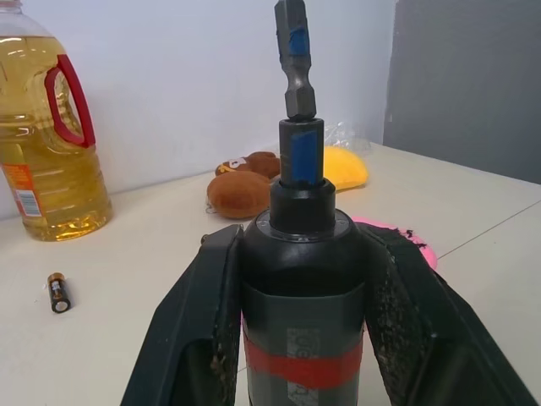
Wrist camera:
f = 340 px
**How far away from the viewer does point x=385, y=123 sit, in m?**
0.780 m

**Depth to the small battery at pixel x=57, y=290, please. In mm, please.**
286 mm

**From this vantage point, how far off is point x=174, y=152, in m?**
0.542 m

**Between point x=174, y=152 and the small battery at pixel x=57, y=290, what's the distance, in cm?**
30.4 cm

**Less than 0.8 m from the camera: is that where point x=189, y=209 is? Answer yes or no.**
yes

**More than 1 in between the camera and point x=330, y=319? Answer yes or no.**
yes

